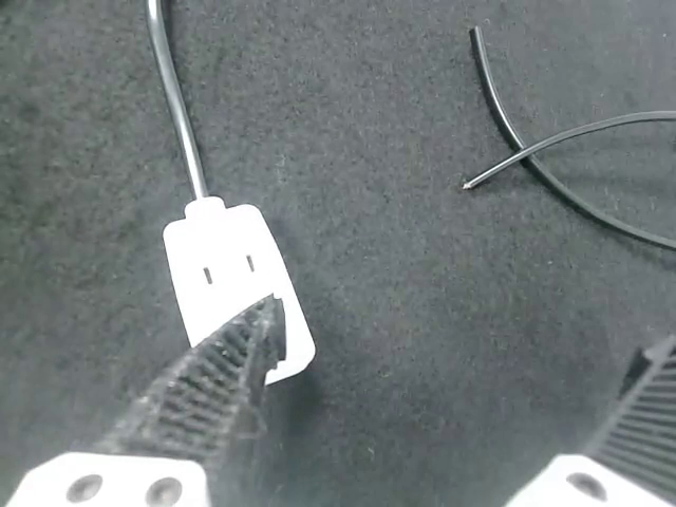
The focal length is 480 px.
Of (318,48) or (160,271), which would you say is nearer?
(160,271)

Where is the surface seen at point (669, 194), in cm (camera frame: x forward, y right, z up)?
(20.4, 14.3, 2.2)

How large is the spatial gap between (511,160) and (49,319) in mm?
160

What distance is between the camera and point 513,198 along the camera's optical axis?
7.24 inches

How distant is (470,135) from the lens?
0.613 feet

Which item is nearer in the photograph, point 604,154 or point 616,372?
point 616,372

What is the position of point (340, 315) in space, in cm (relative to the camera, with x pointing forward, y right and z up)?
(15.5, 0.3, -2.2)

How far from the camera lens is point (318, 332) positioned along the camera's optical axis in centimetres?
15.1

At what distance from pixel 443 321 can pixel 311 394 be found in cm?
5.1

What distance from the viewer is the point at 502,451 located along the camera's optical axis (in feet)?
0.512

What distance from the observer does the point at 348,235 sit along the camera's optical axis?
16.3 cm

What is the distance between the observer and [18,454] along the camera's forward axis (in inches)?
4.87

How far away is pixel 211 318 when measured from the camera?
0.403 ft

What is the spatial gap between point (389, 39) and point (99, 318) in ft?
0.475

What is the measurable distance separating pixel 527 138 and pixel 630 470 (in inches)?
5.70

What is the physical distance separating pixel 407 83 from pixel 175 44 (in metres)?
0.085

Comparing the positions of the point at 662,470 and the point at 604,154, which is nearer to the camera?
the point at 662,470

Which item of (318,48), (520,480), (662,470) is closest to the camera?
(662,470)

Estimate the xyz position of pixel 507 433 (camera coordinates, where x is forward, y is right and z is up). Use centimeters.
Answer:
(15.8, 5.8, -6.1)

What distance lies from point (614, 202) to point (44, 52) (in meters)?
0.215

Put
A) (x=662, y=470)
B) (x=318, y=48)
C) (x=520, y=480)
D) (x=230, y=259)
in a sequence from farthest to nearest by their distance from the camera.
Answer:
1. (x=318, y=48)
2. (x=520, y=480)
3. (x=230, y=259)
4. (x=662, y=470)

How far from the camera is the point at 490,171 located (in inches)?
7.01

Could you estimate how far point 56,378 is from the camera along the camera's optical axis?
0.428 feet
